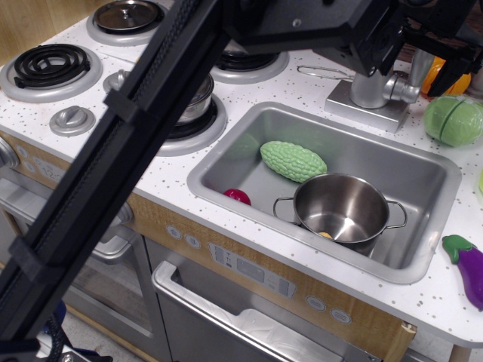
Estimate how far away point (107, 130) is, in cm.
18.7
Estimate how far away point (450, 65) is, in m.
0.440
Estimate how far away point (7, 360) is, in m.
0.191
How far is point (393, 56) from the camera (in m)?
0.452
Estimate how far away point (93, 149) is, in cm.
18.8
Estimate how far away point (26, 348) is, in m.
0.197
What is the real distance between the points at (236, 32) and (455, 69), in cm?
32.2
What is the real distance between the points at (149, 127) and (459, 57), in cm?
35.4
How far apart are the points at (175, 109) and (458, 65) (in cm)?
34.1
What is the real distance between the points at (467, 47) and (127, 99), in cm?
36.9
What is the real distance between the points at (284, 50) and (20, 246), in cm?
13.9
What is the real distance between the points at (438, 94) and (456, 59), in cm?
4.0
